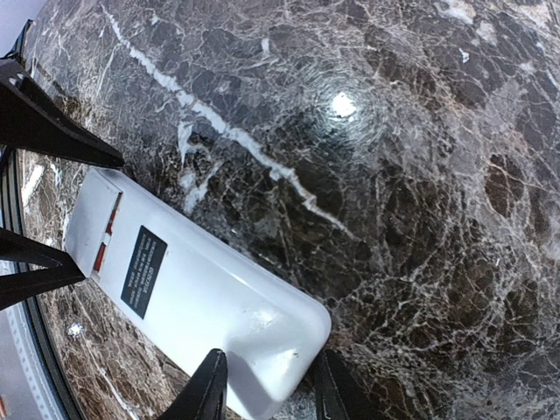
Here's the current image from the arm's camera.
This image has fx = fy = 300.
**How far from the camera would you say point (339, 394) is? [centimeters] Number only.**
6.6

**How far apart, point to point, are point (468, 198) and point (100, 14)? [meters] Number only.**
0.293

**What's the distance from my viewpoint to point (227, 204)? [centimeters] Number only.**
12.0

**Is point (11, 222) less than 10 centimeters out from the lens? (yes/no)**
No

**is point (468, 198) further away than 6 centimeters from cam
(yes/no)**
Yes

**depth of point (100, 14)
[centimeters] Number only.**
19.3

